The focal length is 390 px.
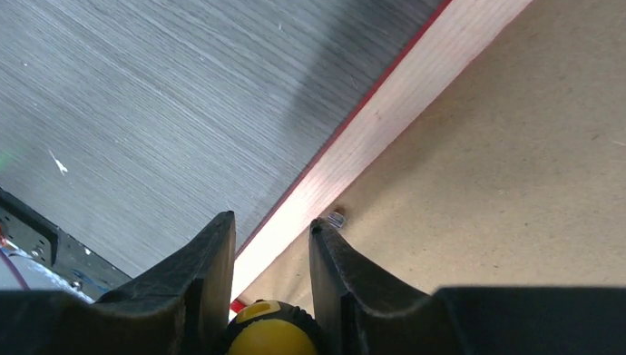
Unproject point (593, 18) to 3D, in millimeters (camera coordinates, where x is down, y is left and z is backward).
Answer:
(-41, -73, -107)

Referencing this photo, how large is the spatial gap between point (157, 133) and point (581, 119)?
18.9 cm

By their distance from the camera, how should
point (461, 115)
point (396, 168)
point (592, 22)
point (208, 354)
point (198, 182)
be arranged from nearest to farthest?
1. point (208, 354)
2. point (592, 22)
3. point (461, 115)
4. point (396, 168)
5. point (198, 182)

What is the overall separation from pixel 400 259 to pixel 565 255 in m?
0.065

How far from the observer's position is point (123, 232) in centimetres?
30.0

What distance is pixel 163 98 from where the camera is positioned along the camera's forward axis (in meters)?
0.193

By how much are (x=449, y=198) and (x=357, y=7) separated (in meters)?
0.078

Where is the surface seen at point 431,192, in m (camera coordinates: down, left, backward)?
(0.006, -0.046, -0.156)

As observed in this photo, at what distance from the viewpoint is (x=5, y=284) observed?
0.517 meters

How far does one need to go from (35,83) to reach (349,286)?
0.240 metres

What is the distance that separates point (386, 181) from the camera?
0.535 feet

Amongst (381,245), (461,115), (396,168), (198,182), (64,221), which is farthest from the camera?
(64,221)

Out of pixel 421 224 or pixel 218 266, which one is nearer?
pixel 218 266

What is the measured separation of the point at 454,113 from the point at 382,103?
24 mm

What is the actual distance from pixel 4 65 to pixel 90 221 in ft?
0.447

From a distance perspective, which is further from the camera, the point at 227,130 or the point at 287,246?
the point at 287,246

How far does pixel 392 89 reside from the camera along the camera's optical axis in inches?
5.41

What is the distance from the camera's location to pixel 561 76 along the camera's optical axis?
0.384 ft

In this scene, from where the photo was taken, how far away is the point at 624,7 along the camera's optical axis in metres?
0.104

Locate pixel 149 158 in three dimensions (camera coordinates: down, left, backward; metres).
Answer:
(-0.012, 0.099, -0.228)

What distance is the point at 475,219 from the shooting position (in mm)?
158

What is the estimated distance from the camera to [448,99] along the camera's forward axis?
0.134m

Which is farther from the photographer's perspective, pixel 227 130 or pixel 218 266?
pixel 227 130
